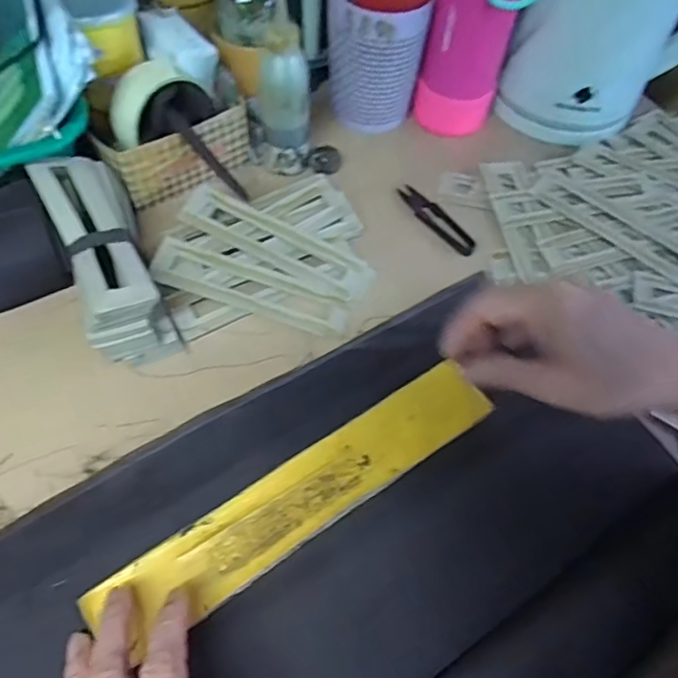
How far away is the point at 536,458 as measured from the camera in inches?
13.84

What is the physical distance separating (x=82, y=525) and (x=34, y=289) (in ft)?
0.61

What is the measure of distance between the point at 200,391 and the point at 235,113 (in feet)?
0.82

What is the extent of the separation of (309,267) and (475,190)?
0.609 ft

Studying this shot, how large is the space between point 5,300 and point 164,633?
0.915ft

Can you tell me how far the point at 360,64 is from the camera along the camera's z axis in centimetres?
51.3

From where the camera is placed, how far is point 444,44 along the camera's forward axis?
51.2cm

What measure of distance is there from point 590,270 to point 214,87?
0.38 m

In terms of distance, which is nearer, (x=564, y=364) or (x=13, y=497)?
(x=564, y=364)

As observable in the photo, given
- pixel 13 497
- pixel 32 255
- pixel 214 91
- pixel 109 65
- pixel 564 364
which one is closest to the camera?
pixel 564 364

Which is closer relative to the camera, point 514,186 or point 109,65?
point 109,65

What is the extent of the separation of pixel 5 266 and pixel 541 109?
1.659 ft

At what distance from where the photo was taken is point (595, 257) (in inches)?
19.54

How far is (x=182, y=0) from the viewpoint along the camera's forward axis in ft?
1.76

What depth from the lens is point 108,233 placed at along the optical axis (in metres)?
0.41

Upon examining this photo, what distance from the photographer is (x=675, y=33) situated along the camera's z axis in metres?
0.55

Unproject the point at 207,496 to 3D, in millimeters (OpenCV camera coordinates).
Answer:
(-87, 105, 359)

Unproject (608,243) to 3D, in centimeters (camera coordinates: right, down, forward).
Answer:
(24.0, -8.4, 50.3)

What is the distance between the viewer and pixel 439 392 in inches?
14.41

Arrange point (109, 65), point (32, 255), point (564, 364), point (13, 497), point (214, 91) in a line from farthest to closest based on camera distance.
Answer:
point (214, 91), point (109, 65), point (32, 255), point (13, 497), point (564, 364)

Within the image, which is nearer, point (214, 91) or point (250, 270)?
point (250, 270)

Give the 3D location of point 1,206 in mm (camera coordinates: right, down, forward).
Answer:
(-246, -96, 405)

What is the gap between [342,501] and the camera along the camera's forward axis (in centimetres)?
33.1
